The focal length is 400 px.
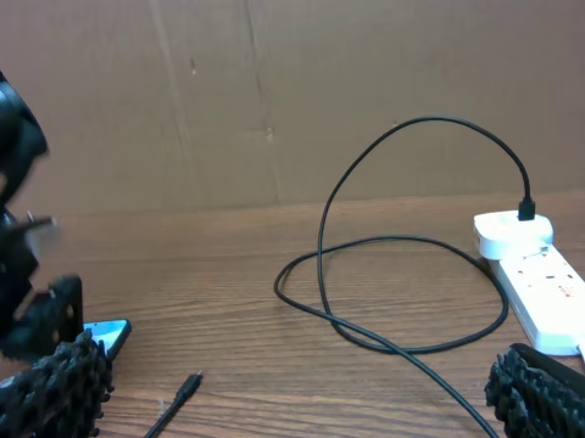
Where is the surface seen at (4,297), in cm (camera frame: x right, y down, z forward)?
(-18.6, 5.1, 26.3)

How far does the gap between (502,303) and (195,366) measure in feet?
0.94

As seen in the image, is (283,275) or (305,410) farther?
(283,275)

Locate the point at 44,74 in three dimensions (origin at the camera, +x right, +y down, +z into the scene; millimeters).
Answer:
(-396, -231, 646)

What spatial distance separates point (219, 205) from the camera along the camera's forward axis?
68.0cm

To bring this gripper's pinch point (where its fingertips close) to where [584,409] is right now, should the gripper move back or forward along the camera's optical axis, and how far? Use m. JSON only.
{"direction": "back", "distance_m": 0.029}

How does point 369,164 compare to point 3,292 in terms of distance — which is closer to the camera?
point 3,292

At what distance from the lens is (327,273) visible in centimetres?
45.5

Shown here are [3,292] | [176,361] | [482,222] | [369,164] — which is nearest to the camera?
[3,292]

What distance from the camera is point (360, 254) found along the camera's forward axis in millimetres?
479

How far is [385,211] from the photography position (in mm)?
576

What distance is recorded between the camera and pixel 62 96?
0.66 meters

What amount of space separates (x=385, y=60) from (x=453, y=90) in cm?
10.4

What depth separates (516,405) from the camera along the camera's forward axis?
87 millimetres

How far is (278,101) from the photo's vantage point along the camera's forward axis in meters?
0.59

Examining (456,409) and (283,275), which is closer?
(456,409)

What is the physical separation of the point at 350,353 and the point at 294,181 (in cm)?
34.9

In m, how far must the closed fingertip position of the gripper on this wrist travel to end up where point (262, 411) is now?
0.23

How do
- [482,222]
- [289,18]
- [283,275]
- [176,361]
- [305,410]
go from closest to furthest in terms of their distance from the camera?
[305,410] < [176,361] < [482,222] < [283,275] < [289,18]

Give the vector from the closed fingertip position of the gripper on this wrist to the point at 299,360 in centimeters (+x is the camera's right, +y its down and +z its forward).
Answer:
(0.2, 8.8, 24.6)

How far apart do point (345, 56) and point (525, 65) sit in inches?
9.43

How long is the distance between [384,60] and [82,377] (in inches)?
21.50

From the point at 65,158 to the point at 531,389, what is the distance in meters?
0.78

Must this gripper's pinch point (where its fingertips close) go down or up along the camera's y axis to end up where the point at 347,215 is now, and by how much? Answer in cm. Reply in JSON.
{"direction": "up", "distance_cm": 3.9}

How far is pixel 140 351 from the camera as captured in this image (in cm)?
38.4

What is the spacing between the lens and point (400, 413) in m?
0.28

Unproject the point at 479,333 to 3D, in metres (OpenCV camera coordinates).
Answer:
(0.160, 0.098, 0.330)
